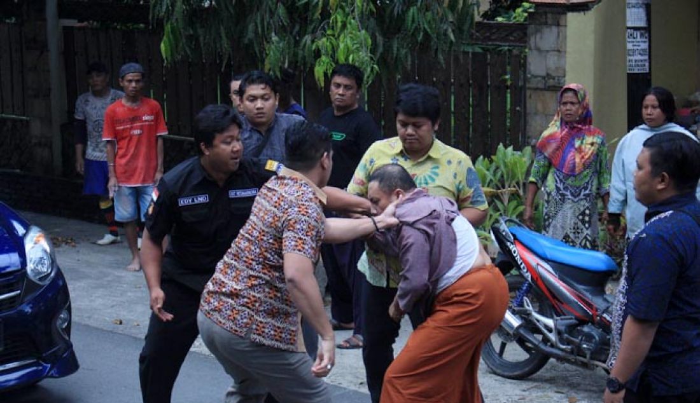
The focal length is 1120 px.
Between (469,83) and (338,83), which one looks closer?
(338,83)

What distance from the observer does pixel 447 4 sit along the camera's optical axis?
8.38 m

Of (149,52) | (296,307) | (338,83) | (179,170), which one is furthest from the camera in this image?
(149,52)

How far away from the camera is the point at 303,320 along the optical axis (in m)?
5.11

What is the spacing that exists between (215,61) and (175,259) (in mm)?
5518

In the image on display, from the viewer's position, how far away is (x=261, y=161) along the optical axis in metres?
5.63

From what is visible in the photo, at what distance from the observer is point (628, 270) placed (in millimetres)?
3994

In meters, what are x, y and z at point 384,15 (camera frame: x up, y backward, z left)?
(1.43, -8.59, -0.27)

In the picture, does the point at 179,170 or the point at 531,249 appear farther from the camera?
the point at 531,249

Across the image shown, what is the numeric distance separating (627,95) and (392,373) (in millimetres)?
5386

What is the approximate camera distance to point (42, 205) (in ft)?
40.9

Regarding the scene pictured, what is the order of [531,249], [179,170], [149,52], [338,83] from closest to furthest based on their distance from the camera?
[179,170] < [531,249] < [338,83] < [149,52]

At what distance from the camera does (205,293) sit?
4734mm

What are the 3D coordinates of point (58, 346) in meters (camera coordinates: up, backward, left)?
(-0.79, -6.07, 1.58)

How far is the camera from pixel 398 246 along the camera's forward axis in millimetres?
4867

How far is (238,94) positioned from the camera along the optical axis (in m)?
6.87

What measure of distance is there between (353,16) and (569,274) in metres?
2.82

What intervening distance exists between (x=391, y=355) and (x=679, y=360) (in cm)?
192

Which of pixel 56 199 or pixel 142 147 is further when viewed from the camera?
pixel 56 199

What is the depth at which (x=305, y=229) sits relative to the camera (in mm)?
4395

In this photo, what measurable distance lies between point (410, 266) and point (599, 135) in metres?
3.27

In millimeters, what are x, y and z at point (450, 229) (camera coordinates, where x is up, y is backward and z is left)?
(-123, -4836, -436)

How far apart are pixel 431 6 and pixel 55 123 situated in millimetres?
5329
